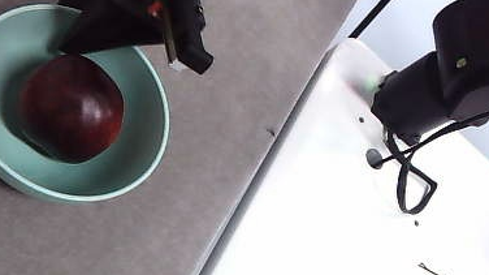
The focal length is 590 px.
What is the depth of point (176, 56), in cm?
32.6
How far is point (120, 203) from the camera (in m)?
0.396
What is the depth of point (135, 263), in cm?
39.1
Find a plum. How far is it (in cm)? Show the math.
Pixel: (72, 107)
Opposite edges: (34, 71), (109, 147)
Size in the image = sqrt((109 - 34)^2 + (147 - 71)^2) = 107 px
Physical size ≈ 6.1 cm
Distance = focal length * physical size / size in the image = 590 * 6.1 / 107 = 33.6 cm
